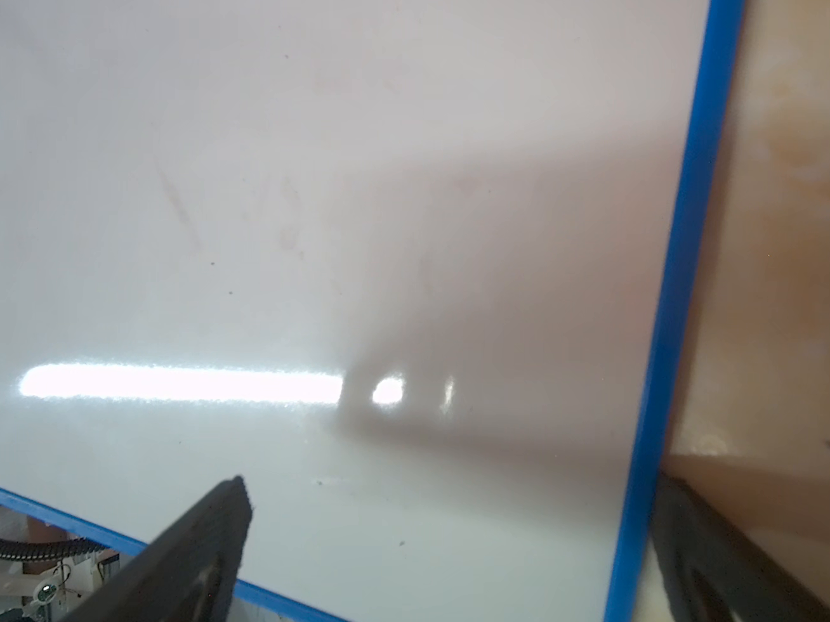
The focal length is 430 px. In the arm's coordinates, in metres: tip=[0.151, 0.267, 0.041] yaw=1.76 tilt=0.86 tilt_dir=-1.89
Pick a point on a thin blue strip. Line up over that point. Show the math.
Thin blue strip: pixel (627, 563)
Where the gripper would land: (509, 471)
Gap right in the picture ≈ 0.027 m
Gap up in the picture ≈ -0.014 m
Picture right, in the arm's axes = (cos(yaw), sin(yaw)) = (cos(1.76), sin(1.76)) = (-0.188, 0.982)
Picture up, in the arm's axes = (-sin(yaw), cos(yaw)) = (-0.982, -0.188)
Move = gap right × picture right + gap up × picture up = 0.027 × (-0.188, 0.982) + (-0.014) × (-0.982, -0.188) = (0.009, 0.029) m
Target = tip + move = (0.151, 0.267) + (0.009, 0.029) = (0.160, 0.296) m
Length of the move = √(0.009² + 0.029²) = 0.030 m
Lined up before moving (within 0.02 m)? 0.030 ≥ 0.02, so no
